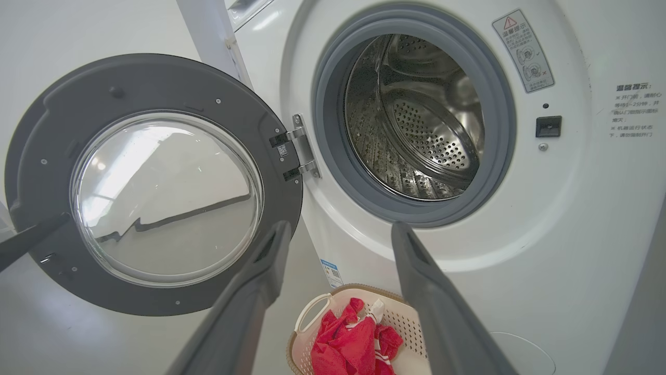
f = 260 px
Between the basket @ [312, 313] and the drum @ [416, 120], the object deeper in the scene is the drum.
distance from the point at [605, 232] to the drum @ [416, 120] is roughly 48 centimetres
Comparing the point at [235, 113] and the point at [362, 236], the smaller distance from the camera belongs to the point at [235, 113].
The point at [605, 232] is at a depth of 24 centimetres.
Relative to the point at [555, 189], the point at [394, 343] is further back by 21 centimetres.
The distance separating the basket @ [312, 313] and the point at [95, 246] is roughly 39 centimetres.
In this image, the depth of the point at [577, 254] is roughly 27 centimetres.
